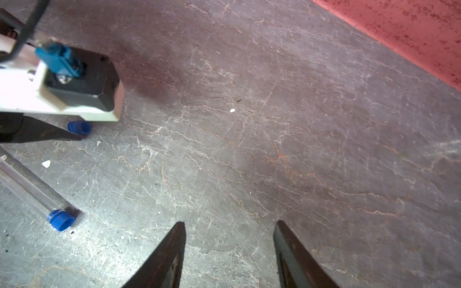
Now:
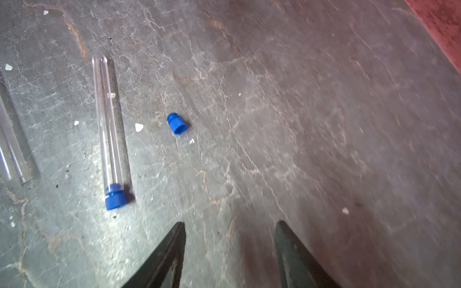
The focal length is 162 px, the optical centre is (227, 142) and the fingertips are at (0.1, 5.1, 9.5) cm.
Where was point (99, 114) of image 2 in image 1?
[1, 178]
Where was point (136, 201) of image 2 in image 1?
[82, 211]
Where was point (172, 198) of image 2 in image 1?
[109, 189]
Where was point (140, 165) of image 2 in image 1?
[68, 187]
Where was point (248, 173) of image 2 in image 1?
[154, 133]
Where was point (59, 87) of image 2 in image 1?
out of view
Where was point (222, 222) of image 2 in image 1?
[155, 176]
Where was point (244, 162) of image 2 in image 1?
[147, 129]
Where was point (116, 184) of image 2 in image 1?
[55, 211]
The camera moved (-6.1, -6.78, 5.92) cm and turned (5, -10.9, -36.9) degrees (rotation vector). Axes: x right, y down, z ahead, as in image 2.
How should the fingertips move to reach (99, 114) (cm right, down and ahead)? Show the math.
Match in image 1: (1, 178)
Lens distortion: small, but non-square pixels can throw off triangulation
Depth by eye ≈ 17.0 cm
Right of the camera ≈ -13.5 cm
Down from the camera ≈ -2.8 cm
From the fingertips = (right, down, depth) - fingertips = (-13.5, -2.8, 17.0) - (0.1, 5.1, 9.5) = (-13.6, -7.9, 7.5) cm
If I closed now, would that point be between the fingertips? no
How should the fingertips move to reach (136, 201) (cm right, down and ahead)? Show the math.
Match in image 1: (82, 211)
Lens distortion: small
Corrected for the turn = (82, 211) rotated by (-5, 10.9, 36.9) degrees = (113, 135)
Parallax in y = 135 - 201 = -66 px
Pixels from centre = 135 - 142 = -7 px
Depth = (focal length * move down - pixels from centre * move ahead) / parallax = (162 * (-6.78) - (-7) * 5.92) / (-66) = (-1098.36 - (-41.44)) / (-66) = -1056.92 / (-66) = 16.0 cm
Right of the camera ≈ -9.1 cm
Down from the camera ≈ 5.5 cm
From the fingertips = (right, down, depth) - fingertips = (-9.1, 5.5, 16.0) - (0.1, 5.1, 9.5) = (-9.2, 0.4, 6.5) cm
If I closed now, would that point be between the fingertips? no
